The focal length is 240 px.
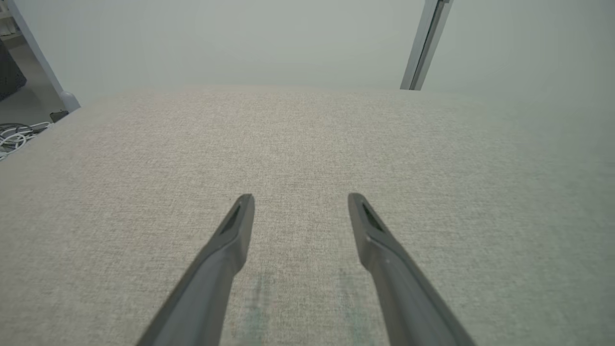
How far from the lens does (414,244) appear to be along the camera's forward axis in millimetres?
155

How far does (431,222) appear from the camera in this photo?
167 millimetres

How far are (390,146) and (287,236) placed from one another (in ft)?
0.453

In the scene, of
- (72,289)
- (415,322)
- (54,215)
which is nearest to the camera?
(415,322)

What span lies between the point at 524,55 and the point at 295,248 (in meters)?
0.786

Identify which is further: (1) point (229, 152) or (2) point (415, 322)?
(1) point (229, 152)

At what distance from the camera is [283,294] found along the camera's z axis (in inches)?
5.22

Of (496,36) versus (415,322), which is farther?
(496,36)

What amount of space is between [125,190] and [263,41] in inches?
18.86

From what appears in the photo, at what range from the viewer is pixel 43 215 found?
0.561 ft

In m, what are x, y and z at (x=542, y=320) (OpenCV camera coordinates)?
(0.133, 0.085, 0.123)

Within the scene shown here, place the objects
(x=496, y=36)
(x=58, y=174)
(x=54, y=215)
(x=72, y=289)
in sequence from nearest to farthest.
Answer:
(x=72, y=289) < (x=54, y=215) < (x=58, y=174) < (x=496, y=36)

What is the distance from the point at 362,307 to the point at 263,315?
0.053 metres

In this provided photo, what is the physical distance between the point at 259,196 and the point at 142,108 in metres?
0.233

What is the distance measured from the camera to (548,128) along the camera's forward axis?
288 mm

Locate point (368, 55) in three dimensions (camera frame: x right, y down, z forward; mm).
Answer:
(156, -276, 579)

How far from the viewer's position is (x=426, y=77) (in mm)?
625

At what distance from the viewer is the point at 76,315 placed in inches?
4.84

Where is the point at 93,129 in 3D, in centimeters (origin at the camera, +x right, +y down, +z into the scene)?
(-24.2, -4.3, 26.4)

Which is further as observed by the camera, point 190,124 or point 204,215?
point 190,124

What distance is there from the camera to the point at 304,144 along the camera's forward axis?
0.767ft

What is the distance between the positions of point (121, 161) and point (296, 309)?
204 millimetres

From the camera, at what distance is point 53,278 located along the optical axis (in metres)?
0.137
